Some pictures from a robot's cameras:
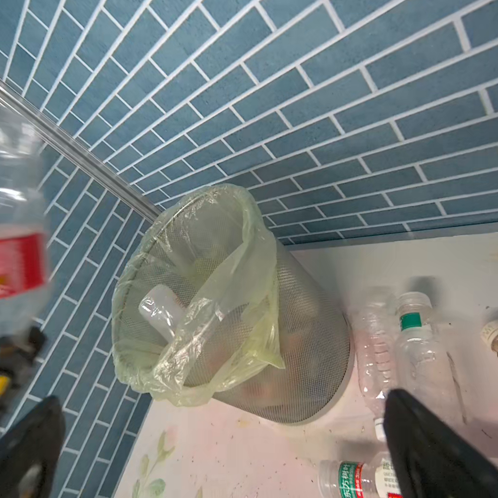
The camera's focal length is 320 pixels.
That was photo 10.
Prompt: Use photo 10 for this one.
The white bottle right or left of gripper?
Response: right

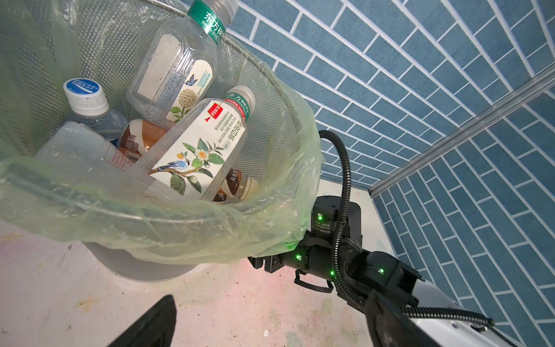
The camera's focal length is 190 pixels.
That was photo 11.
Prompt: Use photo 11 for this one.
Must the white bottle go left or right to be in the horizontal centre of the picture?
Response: right

